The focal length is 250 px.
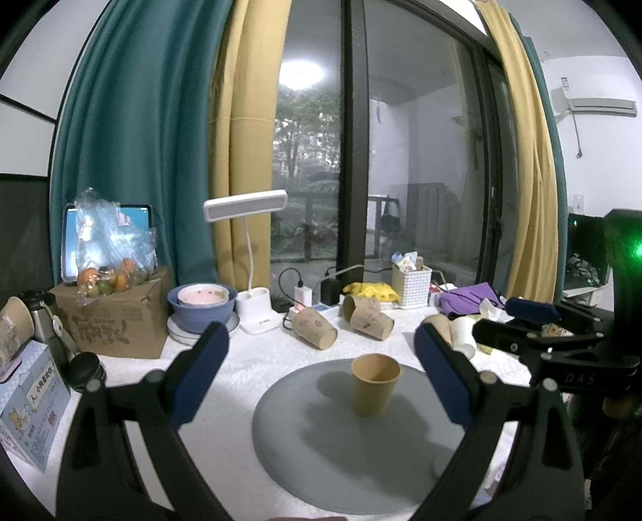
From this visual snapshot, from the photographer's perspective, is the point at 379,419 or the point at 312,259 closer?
the point at 379,419

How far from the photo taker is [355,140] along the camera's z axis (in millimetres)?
699

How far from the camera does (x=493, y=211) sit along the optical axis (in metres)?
1.073

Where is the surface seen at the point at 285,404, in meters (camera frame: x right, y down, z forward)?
(-0.053, 0.221, 0.327)

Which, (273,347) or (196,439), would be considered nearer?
(196,439)

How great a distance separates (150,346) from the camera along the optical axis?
367mm

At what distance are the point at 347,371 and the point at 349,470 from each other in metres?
0.216

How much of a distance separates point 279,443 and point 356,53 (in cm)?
104.4

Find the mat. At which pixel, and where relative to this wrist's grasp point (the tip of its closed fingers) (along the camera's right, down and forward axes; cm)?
(321, 441), offset (0.2, 20.2, 12.8)

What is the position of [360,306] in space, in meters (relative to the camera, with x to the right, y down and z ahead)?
(0.094, 0.109, 0.566)

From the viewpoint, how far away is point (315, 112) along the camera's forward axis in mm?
695

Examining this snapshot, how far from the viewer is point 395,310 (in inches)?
27.38

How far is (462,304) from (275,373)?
1.836 feet

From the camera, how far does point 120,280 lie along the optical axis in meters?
0.357

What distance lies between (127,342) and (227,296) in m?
0.251

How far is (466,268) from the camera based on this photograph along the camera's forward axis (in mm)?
1204

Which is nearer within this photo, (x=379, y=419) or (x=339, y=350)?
(x=379, y=419)

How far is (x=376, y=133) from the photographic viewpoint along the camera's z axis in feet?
2.529
